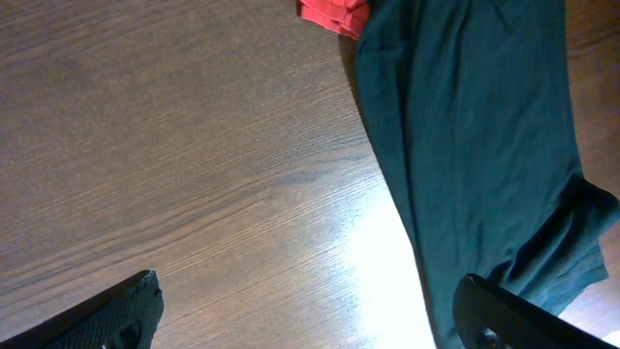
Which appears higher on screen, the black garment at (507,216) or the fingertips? the black garment at (507,216)
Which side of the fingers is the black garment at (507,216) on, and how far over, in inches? right: 8.4
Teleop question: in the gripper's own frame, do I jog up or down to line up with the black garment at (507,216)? down
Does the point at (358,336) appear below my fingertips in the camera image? yes
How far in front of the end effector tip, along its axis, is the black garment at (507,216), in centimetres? 21.7
